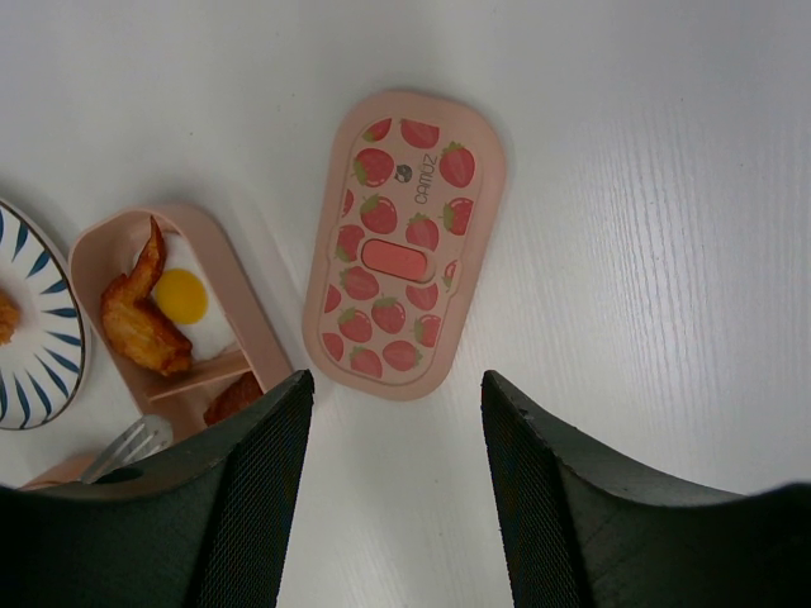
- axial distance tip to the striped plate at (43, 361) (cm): 14
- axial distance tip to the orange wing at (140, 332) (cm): 12
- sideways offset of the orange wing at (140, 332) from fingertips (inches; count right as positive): -7
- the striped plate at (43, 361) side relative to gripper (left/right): left
